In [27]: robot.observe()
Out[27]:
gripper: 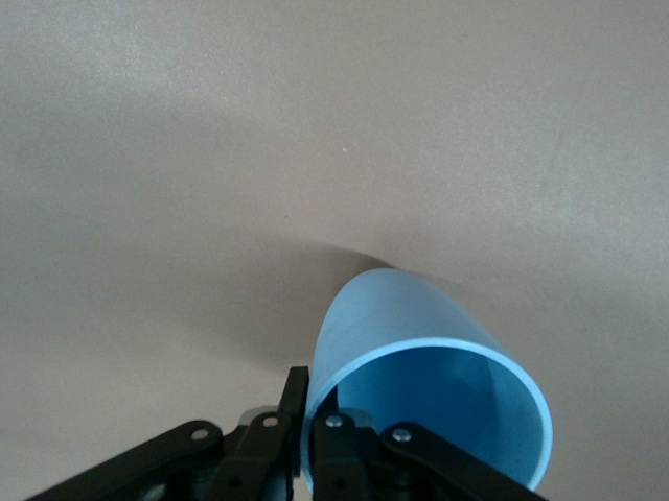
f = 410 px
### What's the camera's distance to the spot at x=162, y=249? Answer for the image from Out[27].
22.1 cm

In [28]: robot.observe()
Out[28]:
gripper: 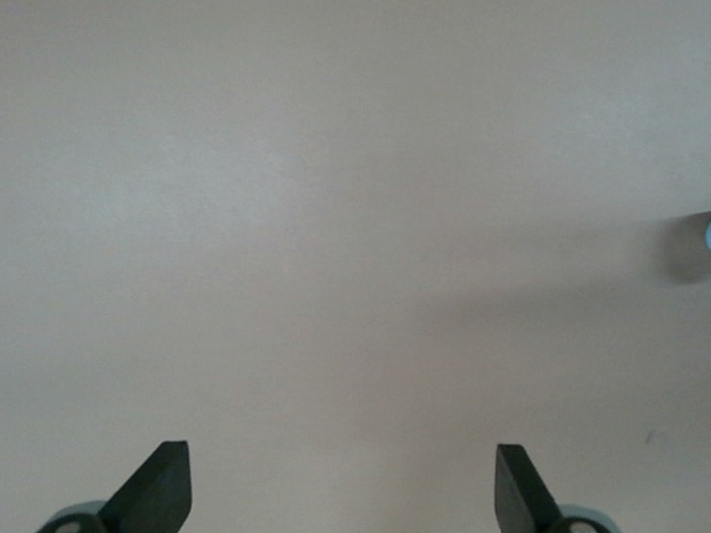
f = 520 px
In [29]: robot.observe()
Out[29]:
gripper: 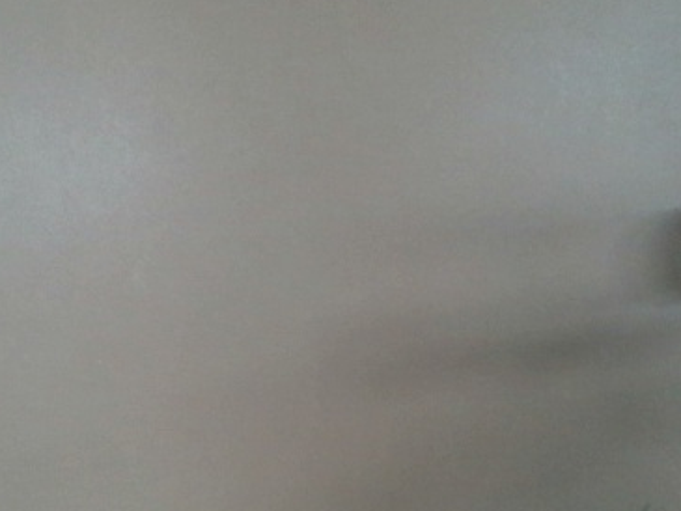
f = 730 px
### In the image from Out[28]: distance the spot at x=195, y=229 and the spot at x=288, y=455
29.9 cm

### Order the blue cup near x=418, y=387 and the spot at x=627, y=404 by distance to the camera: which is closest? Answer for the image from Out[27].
The blue cup near x=418, y=387

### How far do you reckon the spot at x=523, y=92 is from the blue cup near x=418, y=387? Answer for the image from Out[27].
15.4 cm

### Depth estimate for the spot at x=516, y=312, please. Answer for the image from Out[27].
22.6 cm

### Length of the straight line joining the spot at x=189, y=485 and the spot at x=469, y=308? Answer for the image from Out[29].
28.7 cm

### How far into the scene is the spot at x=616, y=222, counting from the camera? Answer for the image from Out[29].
63.3 cm

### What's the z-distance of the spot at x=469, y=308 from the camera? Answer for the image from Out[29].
62.7 cm

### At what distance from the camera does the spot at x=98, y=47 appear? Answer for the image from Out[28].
59.3 cm

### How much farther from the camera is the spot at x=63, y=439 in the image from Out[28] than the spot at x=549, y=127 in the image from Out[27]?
44.9 cm

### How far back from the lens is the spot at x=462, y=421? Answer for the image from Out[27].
17.0 cm

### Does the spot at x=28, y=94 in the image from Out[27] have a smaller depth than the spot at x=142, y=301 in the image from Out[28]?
Yes

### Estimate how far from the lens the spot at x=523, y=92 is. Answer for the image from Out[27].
19.9 cm

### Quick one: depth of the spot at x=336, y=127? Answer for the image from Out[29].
59.9 cm

